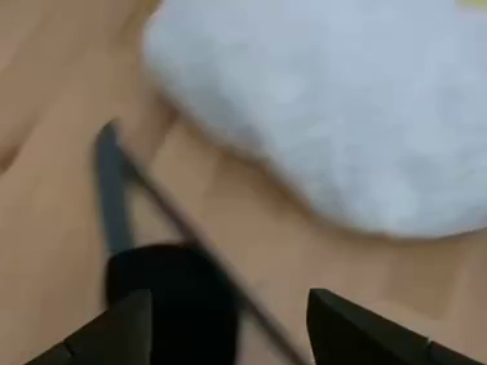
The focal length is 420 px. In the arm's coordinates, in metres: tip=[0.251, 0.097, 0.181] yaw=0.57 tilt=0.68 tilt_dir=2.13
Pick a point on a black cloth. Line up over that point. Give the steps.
Black cloth: at (185, 321)
Going straight down, the gripper lands at: (198, 344)
Offset right in the picture ≈ -0.008 m
Offset up in the picture ≈ 0.015 m
Picture right, in the arm's axes = (cos(yaw), sin(yaw)) = (cos(0.57), sin(0.57)) = (0.842, 0.540)
Picture up, in the arm's axes = (-sin(yaw), cos(yaw)) = (-0.540, 0.842)
Move = offset right * picture right + offset up * picture up = -0.008 * (0.842, 0.540) + 0.015 * (-0.540, 0.842) = (-0.015, 0.008) m
Goal = tip + move = (0.251, 0.097) + (-0.015, 0.008) = (0.236, 0.105) m
Length of the move = sqrt((-0.015)^2 + 0.008^2) = 0.017 m
Lined up before the move (within 0.02 m)? 0.017 < 0.02, so yes
